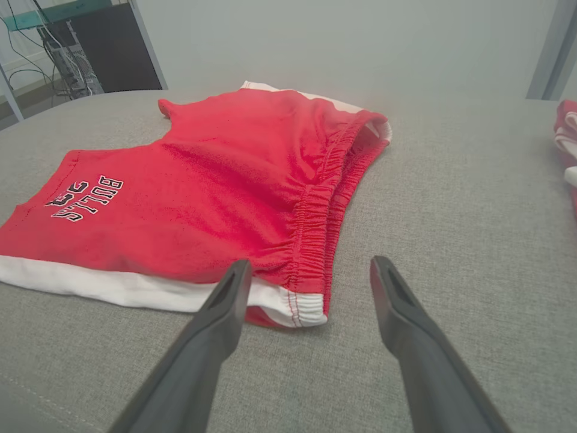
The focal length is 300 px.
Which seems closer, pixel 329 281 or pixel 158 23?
pixel 329 281

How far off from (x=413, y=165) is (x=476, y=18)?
50.6cm

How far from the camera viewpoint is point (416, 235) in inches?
7.40

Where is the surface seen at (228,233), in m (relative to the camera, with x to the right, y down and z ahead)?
(-0.041, 0.012, 0.209)

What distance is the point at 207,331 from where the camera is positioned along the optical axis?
7.5 cm

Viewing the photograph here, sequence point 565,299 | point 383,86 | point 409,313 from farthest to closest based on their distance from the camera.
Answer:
point 383,86 → point 565,299 → point 409,313

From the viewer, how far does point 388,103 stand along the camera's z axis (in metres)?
0.346

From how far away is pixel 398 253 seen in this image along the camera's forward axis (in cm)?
18.1

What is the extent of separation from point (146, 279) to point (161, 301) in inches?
0.92

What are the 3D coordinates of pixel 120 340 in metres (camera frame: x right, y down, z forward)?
(-0.103, 0.076, 0.186)

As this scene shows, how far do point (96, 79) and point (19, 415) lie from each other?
1.332 metres

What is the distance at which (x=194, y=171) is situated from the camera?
274mm

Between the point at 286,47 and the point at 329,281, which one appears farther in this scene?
the point at 286,47

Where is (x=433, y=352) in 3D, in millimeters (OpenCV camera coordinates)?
(34, 32, 68)

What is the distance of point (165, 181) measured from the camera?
0.270m

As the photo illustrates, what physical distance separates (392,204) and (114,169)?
26.0cm

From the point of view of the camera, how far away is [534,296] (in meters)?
0.148

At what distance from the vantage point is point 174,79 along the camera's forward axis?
88.2cm

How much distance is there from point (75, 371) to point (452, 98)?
1.399 feet

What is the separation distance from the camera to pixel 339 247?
193 millimetres

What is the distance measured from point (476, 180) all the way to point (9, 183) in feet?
1.654

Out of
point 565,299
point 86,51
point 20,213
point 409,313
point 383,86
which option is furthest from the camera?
point 86,51

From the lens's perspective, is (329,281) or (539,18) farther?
(539,18)
